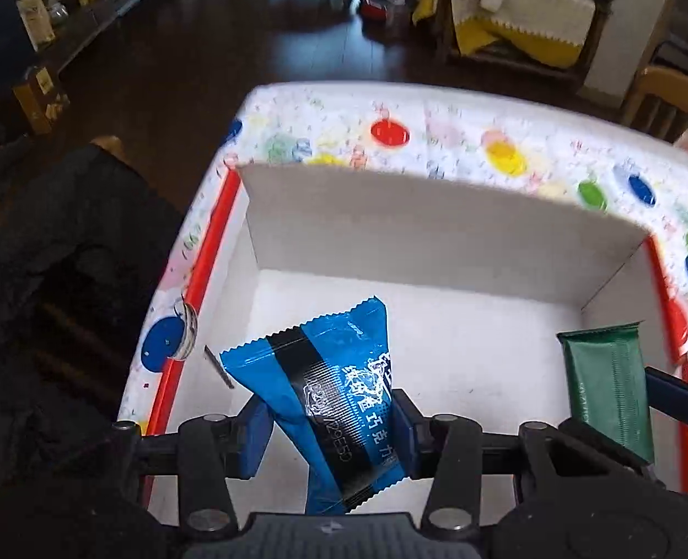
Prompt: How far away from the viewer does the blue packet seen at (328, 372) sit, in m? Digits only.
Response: 0.14

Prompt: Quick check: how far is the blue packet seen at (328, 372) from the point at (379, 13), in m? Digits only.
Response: 2.45

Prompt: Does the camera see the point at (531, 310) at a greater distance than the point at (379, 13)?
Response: No

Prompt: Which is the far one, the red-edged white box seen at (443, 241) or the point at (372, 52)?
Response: point at (372, 52)

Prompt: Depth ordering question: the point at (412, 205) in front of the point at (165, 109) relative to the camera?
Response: Yes

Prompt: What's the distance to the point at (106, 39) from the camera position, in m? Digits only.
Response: 2.09

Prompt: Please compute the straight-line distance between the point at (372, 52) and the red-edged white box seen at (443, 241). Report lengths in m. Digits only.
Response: 1.96

